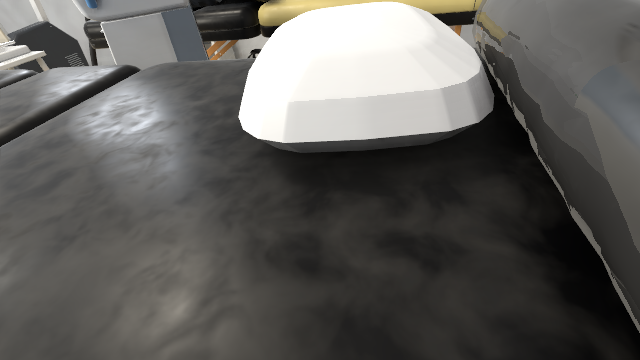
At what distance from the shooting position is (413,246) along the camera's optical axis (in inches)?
8.10

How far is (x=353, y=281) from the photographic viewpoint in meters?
0.19

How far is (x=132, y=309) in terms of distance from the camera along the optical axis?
0.19 m

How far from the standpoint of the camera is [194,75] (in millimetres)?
558

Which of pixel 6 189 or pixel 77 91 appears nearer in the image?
pixel 6 189

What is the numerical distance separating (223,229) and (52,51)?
11.346 feet

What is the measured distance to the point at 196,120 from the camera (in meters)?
0.40

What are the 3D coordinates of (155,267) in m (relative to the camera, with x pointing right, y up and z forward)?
(-0.120, -0.064, 0.217)

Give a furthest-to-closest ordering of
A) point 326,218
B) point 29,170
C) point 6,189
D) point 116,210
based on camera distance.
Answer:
1. point 29,170
2. point 6,189
3. point 116,210
4. point 326,218

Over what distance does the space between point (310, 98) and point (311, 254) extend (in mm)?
130

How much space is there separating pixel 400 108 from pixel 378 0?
1.01 metres

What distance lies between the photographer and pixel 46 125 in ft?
1.50

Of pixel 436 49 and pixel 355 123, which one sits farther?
pixel 436 49

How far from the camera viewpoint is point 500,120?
319 mm

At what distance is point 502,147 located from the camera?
281 millimetres

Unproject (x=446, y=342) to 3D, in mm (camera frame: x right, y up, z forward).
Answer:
(67, -86, 157)

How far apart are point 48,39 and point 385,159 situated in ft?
11.52

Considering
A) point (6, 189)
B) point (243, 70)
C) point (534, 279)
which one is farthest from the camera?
point (243, 70)

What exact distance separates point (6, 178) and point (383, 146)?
425mm

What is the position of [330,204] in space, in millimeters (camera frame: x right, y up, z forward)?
(9, -20, 247)

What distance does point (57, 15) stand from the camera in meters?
3.05

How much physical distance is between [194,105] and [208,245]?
29.1 cm

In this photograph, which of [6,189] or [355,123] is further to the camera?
[6,189]
